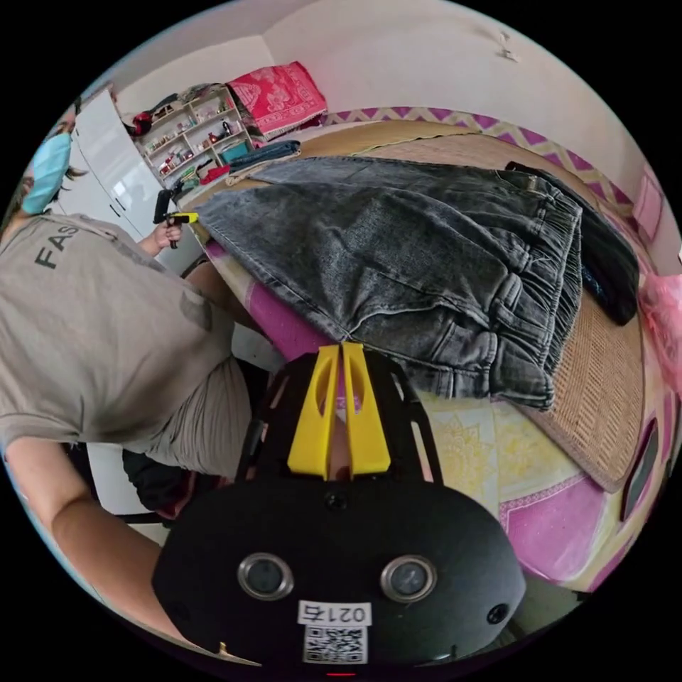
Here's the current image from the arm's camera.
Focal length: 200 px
**Tell me: pixel 414,489 or pixel 301,311, which is nearer the camera?**
That would be pixel 414,489.

**From the camera, how far is pixel 401,199? Answer in m.**
I'd estimate 0.308 m.

**How much further from the camera does pixel 299,321 appear to be than pixel 434,379? Answer in m.**
by 0.112 m

**Which object has the greater depth, pixel 352,510 or pixel 461,475?**
Pixel 461,475.

**Say how far pixel 401,199 is from pixel 352,510. Answer in m.**
About 0.423 m, straight-line.

